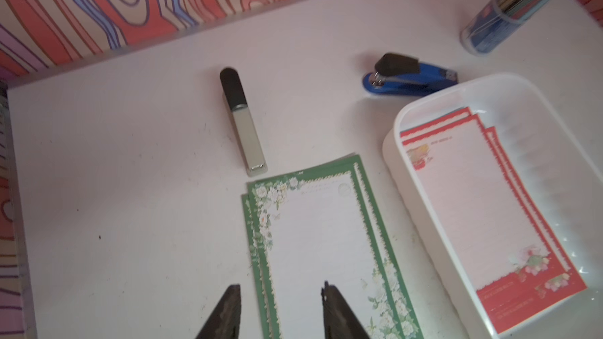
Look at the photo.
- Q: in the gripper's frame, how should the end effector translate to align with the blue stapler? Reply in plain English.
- Go 19.8cm to the right and 5.0cm up.
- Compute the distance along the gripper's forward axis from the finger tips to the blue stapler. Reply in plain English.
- Roughly 33.2cm ahead of the tips.
